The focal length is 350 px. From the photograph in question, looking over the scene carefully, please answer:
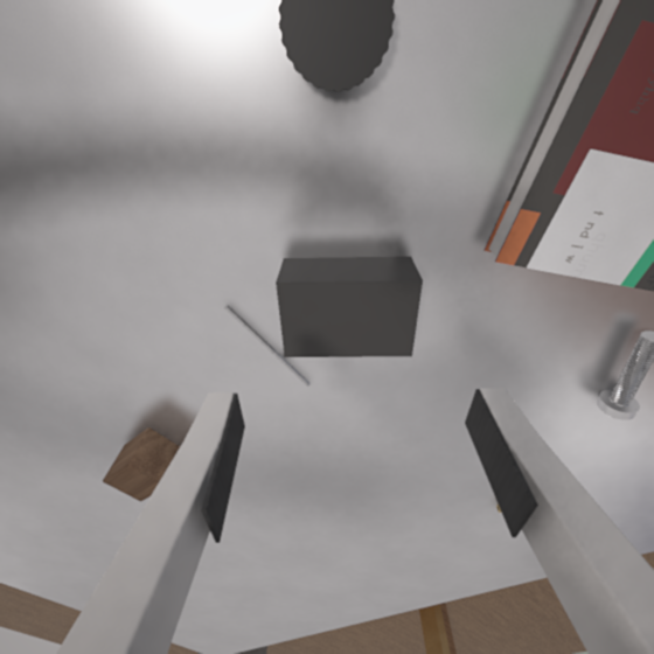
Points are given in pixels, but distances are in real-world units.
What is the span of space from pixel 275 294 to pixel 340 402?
10.3cm

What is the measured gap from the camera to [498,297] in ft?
0.71

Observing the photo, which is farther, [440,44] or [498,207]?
[498,207]

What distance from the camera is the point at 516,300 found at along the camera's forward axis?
216mm

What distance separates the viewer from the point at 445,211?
187mm

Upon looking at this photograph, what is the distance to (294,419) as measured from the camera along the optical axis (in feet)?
0.92

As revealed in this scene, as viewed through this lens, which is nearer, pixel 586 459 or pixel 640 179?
pixel 640 179

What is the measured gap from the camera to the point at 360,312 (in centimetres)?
18.4

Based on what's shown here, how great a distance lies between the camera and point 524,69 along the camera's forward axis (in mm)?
153

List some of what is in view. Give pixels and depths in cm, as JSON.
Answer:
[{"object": "block", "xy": [348, 306], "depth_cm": 18.2}, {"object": "cube", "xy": [141, 465], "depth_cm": 26.5}, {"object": "bolt", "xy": [630, 381], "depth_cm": 23.1}, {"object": "cap", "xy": [335, 39], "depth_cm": 13.8}]

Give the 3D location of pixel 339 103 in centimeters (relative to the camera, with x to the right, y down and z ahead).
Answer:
(0.6, -10.4, 16.1)

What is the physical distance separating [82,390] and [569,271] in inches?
13.33

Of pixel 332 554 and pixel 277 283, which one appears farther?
pixel 332 554

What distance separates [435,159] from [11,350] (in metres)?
0.31

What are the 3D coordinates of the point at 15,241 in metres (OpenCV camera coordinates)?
(-0.181, -0.050, 0.201)

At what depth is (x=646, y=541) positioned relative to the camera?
37.5cm

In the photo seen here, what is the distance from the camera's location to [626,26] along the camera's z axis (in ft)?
0.43

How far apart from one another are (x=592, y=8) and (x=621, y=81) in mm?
32
